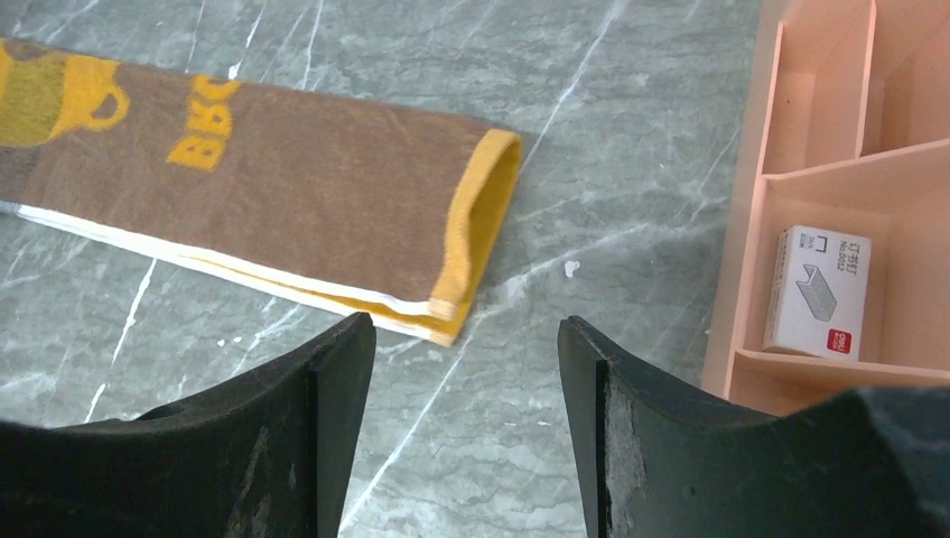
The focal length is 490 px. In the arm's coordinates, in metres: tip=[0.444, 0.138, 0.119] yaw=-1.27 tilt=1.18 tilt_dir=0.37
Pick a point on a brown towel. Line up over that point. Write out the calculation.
Brown towel: pixel (327, 198)
Where the gripper would land: (511, 365)
Gap right in the image ≈ -0.110 m
Gap up in the image ≈ 0.101 m
Image right, in the arm's axes = (cos(yaw), sin(yaw)) = (cos(-1.27), sin(-1.27)) = (0.296, -0.955)
Image up, in the arm's axes = (-sin(yaw), cos(yaw)) = (0.955, 0.296)
Move = gap right × image right + gap up × image up = -0.110 × (0.296, -0.955) + 0.101 × (0.955, 0.296) = (0.064, 0.135) m
New position = tip + move = (0.444, 0.138) + (0.064, 0.135) = (0.508, 0.273) m
Distance to move = √(0.064² + 0.135²) = 0.149 m
Lined up before the move (within 0.02 m)? 0.149 ≥ 0.02, so no
